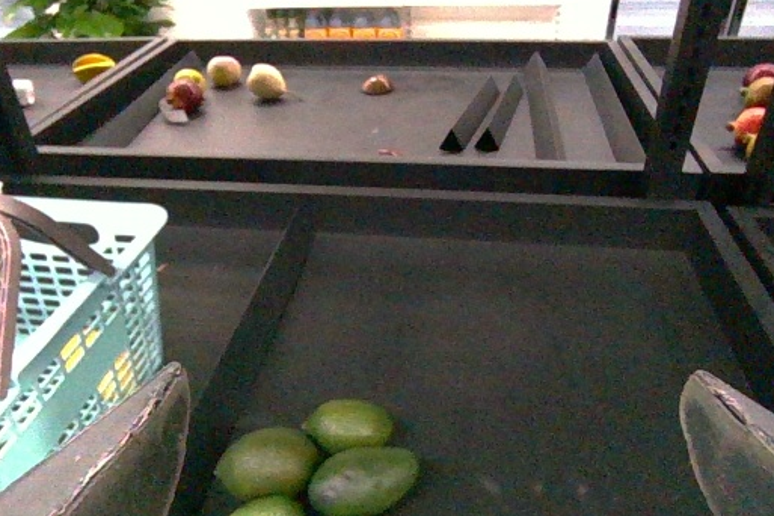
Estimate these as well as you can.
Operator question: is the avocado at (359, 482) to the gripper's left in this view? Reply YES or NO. YES
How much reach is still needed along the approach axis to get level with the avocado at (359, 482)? 27.1cm
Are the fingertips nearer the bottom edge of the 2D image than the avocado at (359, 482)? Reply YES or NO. NO
